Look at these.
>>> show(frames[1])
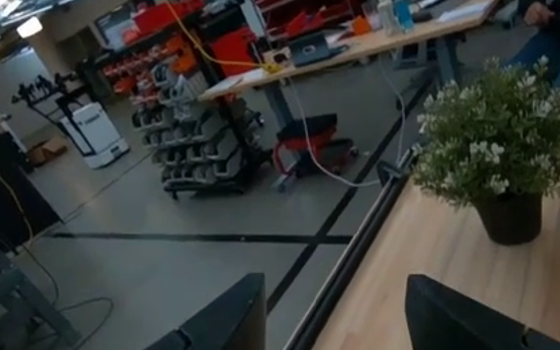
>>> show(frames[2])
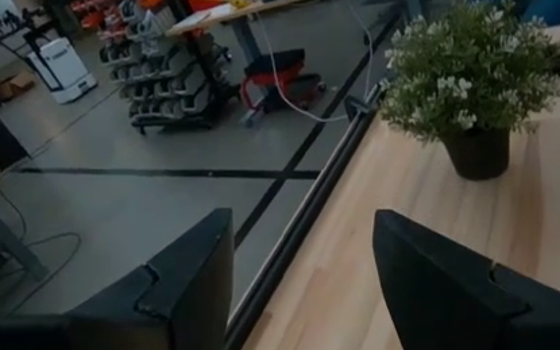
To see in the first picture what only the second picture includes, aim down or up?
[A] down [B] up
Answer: [A]
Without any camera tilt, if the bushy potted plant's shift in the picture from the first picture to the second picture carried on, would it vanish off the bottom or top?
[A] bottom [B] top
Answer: [B]
